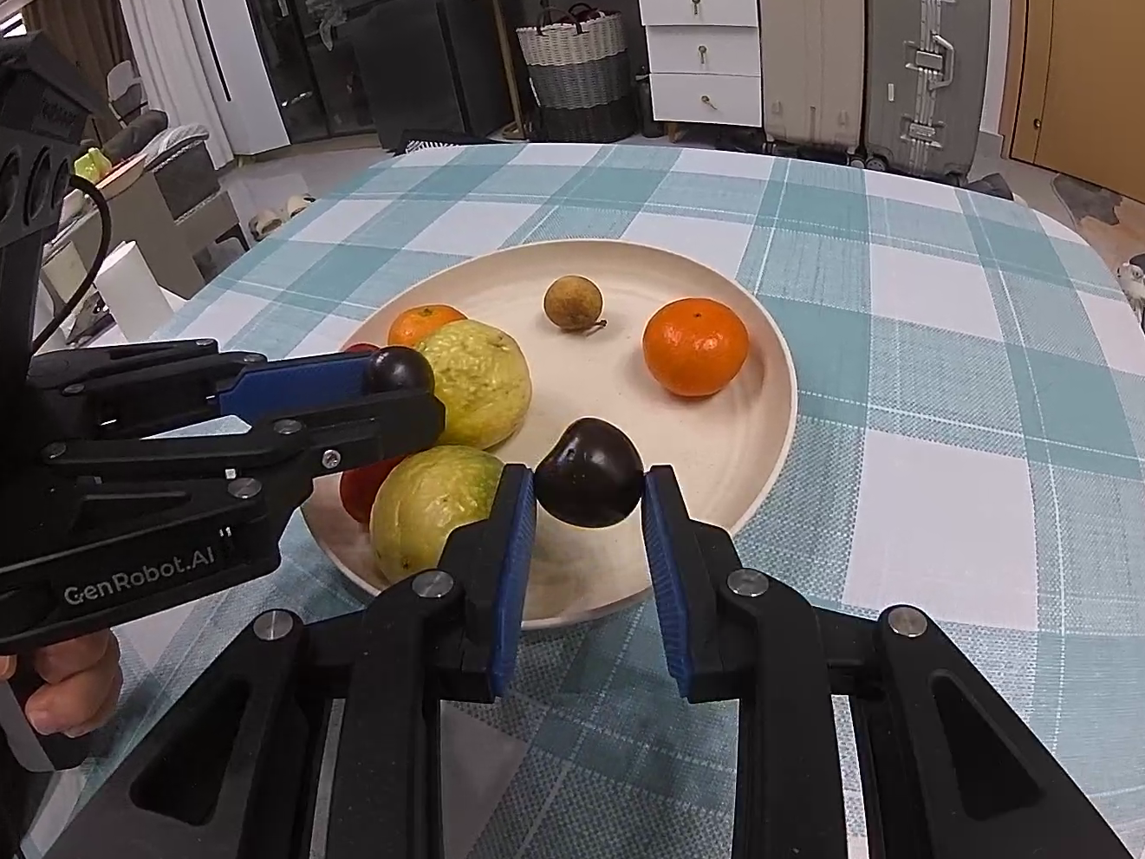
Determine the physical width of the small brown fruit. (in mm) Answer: 28 millimetres
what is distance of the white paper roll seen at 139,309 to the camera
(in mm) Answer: 500 millimetres
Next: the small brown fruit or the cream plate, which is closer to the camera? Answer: the cream plate
